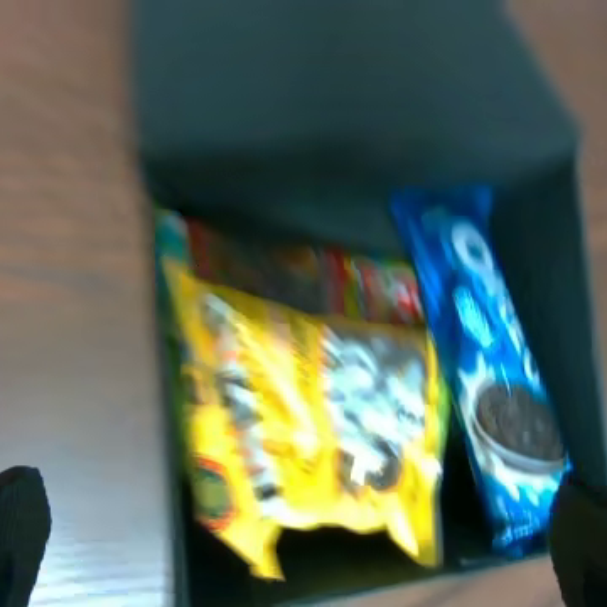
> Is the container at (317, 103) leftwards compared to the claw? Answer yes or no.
no
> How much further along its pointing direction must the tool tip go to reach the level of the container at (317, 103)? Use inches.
I'd say 7.0 inches.
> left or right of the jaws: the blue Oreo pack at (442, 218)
The answer is right.
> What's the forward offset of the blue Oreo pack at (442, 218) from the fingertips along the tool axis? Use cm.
Around 20.9 centimeters to go.
